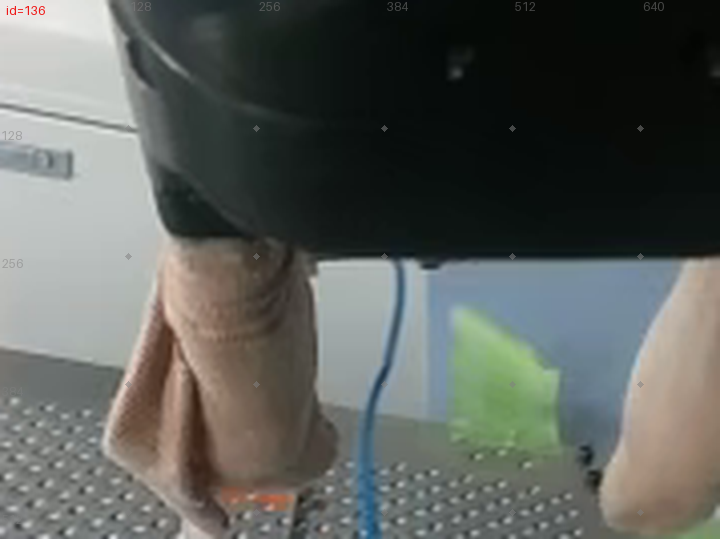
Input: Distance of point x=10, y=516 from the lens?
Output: 0.58 m
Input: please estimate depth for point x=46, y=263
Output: 1.22 m
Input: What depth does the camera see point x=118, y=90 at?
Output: 1.24 m
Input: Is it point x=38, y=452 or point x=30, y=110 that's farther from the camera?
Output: Point x=30, y=110
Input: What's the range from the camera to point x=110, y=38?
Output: 1.41 m
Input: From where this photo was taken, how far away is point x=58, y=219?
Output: 1.21 m
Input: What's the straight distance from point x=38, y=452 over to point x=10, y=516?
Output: 0.07 m
